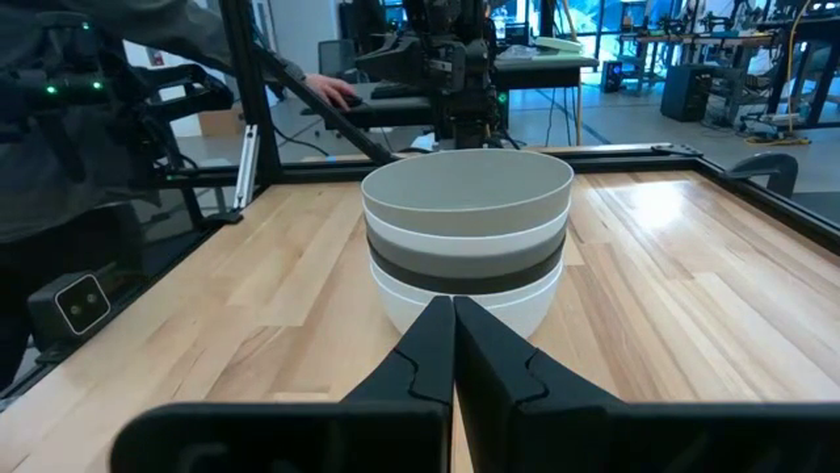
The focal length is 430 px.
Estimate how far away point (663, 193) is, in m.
0.62
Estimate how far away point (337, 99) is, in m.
0.86
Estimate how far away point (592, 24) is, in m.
4.21
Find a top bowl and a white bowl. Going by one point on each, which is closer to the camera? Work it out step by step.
Top bowl: at (470, 192), depth ≈ 39.2 cm
White bowl: at (517, 306), depth ≈ 29.1 cm
Depths: 29.1 < 39.2
Closer: white bowl
